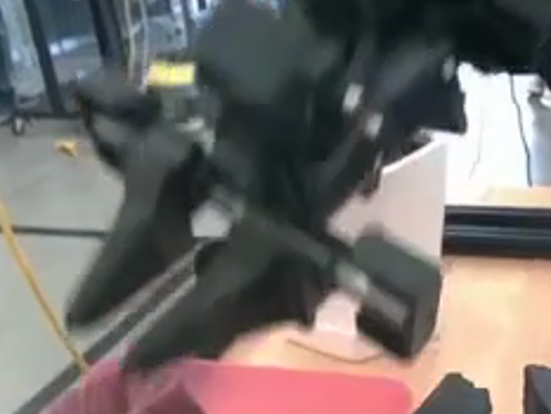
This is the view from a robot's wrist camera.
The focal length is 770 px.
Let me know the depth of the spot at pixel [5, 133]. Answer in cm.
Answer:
About 503.2 centimeters.
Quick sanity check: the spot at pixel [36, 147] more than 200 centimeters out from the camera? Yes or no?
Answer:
Yes.
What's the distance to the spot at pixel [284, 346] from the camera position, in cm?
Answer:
About 57.5 centimeters.
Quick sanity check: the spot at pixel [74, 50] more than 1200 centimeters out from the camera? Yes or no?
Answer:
No.
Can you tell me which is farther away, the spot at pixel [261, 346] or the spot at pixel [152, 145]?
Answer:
The spot at pixel [261, 346].
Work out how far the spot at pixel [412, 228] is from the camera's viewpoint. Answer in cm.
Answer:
About 51.6 centimeters.
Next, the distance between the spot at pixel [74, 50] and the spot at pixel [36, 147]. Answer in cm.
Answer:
About 75.0 centimeters.
